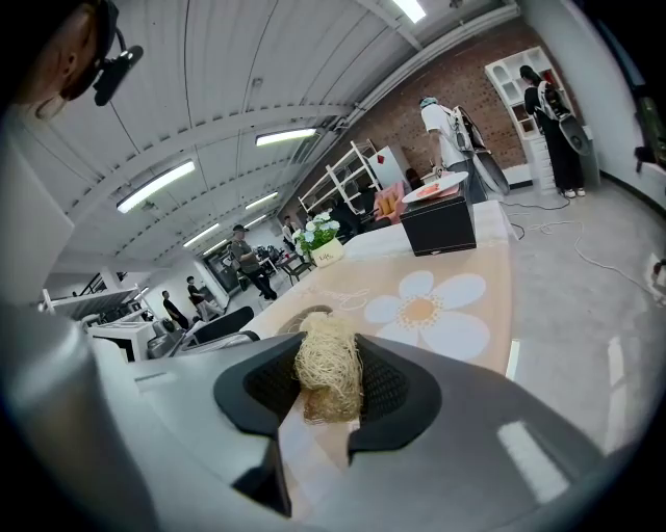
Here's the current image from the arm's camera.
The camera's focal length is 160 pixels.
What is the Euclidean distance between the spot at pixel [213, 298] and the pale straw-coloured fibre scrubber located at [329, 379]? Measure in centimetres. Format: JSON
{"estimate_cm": 606.5}
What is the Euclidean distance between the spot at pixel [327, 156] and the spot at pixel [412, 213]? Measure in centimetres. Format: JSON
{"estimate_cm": 447.0}
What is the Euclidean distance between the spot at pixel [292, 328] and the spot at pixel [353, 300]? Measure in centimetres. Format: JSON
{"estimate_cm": 12.7}
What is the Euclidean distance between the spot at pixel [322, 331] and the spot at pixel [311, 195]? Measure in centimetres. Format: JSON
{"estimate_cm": 498.8}
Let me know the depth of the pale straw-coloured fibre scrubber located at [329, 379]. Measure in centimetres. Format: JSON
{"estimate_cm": 8.1}
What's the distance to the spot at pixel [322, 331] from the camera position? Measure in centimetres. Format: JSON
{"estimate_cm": 9.8}
